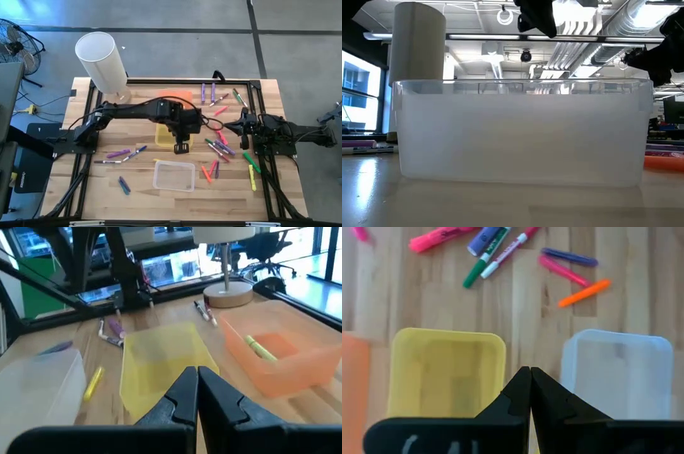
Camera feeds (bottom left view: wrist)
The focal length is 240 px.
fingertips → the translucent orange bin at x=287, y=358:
223 mm
